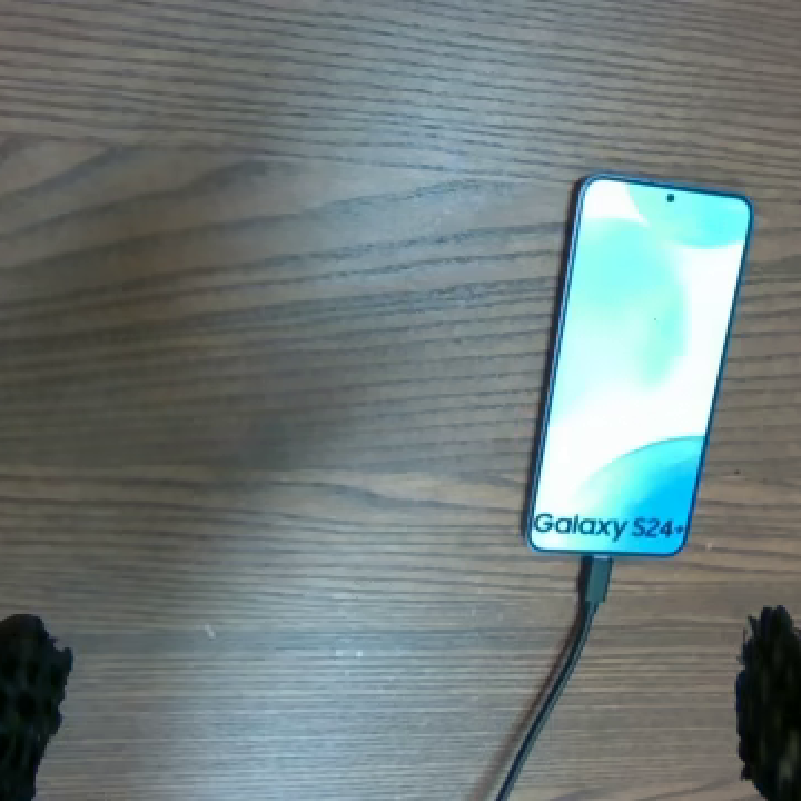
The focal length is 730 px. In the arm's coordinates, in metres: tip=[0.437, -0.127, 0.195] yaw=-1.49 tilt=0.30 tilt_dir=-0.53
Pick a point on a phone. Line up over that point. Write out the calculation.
Phone: pixel (657, 254)
Spot straight below the gripper: (317, 382)
Offset right in the picture ≈ 0.136 m
Offset up in the picture ≈ 0.052 m
Picture right, in the arm's axes = (cos(yaw), sin(yaw)) = (cos(-1.49), sin(-1.49)) = (0.081, -0.997)
Picture up, in the arm's axes = (-sin(yaw), cos(yaw)) = (0.997, 0.081)
Move = offset right * picture right + offset up * picture up = 0.136 * (0.081, -0.997) + 0.052 * (0.997, 0.081) = (0.063, -0.131) m
Target = tip + move = (0.437, -0.127) + (0.063, -0.131) = (0.500, -0.258) m
Distance to move = sqrt(0.063^2 + (-0.131)^2) = 0.145 m
Lined up before the move (within 0.02 m)? 0.145 >= 0.02, so no
